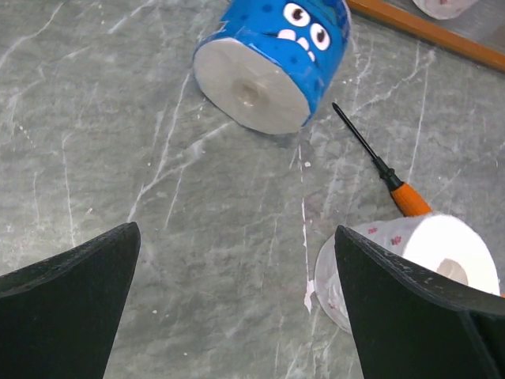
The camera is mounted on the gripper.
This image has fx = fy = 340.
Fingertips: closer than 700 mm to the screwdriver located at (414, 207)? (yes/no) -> yes
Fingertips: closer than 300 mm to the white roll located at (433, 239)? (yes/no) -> yes
